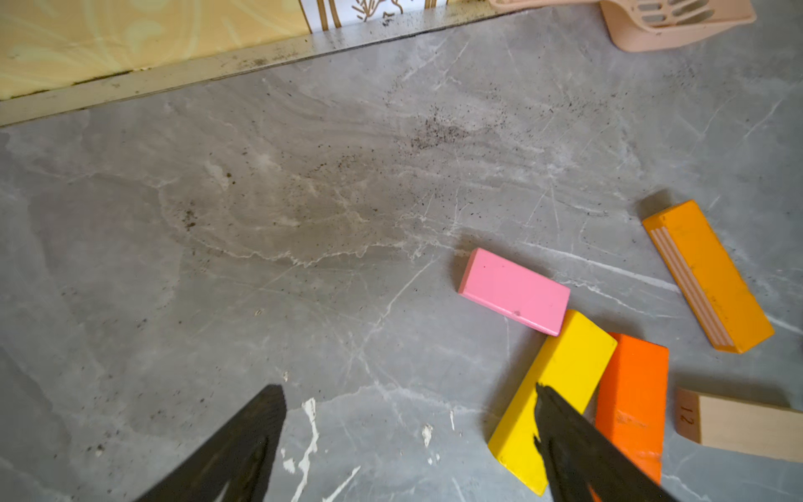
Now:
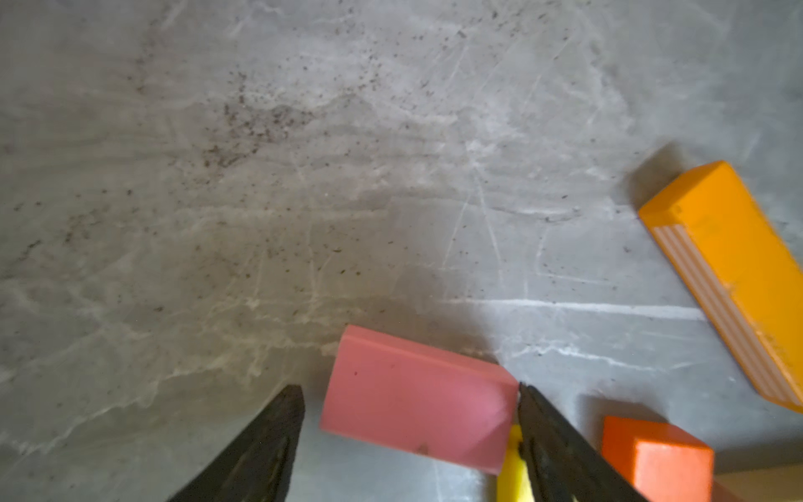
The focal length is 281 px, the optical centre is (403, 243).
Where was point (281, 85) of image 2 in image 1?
[455, 117]
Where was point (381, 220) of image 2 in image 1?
[496, 193]
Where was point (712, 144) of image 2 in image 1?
[690, 195]
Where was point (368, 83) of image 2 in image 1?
[499, 124]
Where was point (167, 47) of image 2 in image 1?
[403, 88]
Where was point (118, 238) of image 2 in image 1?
[362, 171]
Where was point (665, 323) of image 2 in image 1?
[654, 288]
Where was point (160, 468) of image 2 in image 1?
[360, 290]
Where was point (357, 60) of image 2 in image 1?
[495, 112]
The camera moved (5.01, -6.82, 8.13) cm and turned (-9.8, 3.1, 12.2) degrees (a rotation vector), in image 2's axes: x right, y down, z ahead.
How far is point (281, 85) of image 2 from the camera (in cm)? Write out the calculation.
Match in image 1: (455, 117)
Lens distortion: small, but non-square pixels can throw off triangulation
Depth by eye: about 10.5 cm
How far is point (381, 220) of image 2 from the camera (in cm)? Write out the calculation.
Match in image 1: (496, 193)
Lens distortion: small
With the camera's turn undone = (496, 193) rotated by (9.8, -3.1, -12.2) degrees = (466, 125)
Shift in y = 125 - 220 = -95 px
Pixels from centre = 125 - 243 = -118 px
Depth = (focal length * move down - pixels from centre * move ahead) / shift = (281 * (-6.82) - (-118) * 8.13) / (-95) = (-1916.42 - (-959.34)) / (-95) = -957.08 / (-95) = 10.1 cm
